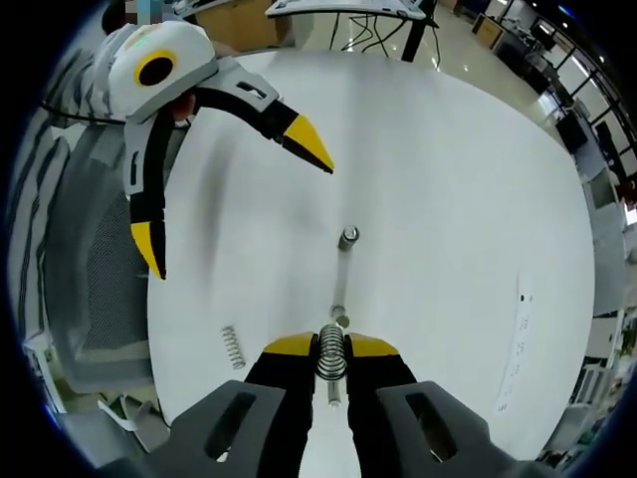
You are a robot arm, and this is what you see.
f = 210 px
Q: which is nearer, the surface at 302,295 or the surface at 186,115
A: the surface at 186,115
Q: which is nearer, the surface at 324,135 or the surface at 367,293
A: the surface at 367,293
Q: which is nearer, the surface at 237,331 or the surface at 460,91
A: the surface at 237,331
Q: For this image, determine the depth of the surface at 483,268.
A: 0.234 m
